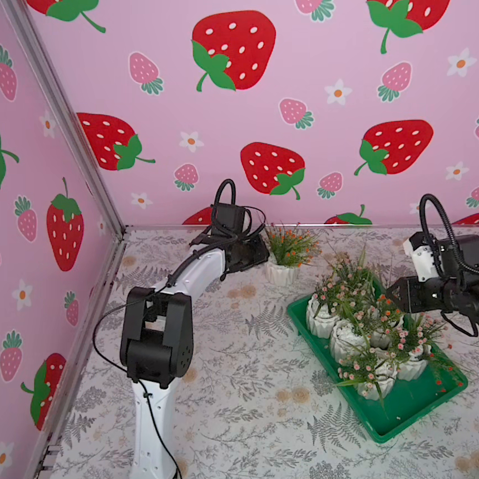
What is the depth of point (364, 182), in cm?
114.9
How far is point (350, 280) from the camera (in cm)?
93.8
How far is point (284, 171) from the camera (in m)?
1.121
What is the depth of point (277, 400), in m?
0.903
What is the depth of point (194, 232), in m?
1.230
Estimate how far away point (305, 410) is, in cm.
88.7
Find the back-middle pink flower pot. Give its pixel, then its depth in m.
(349, 284), 0.929 m
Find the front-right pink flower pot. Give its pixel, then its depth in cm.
(413, 368), 88.1 cm
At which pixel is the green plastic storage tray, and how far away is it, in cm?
(411, 401), 89.4 cm
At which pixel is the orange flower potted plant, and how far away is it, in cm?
(391, 313), 86.4 cm
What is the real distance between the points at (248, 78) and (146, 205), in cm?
50.0
